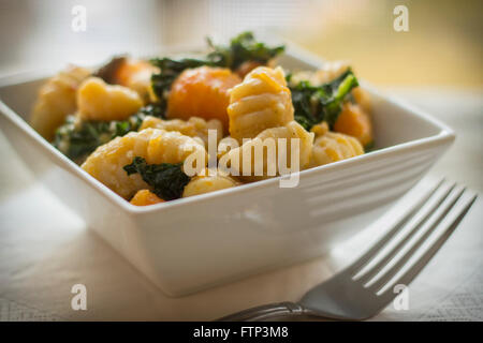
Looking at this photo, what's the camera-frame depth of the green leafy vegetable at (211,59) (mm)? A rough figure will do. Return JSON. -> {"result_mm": 340}
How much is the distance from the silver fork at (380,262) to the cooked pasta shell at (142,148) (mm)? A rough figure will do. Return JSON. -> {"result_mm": 86}
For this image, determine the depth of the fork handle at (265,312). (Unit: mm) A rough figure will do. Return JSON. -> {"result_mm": 264}
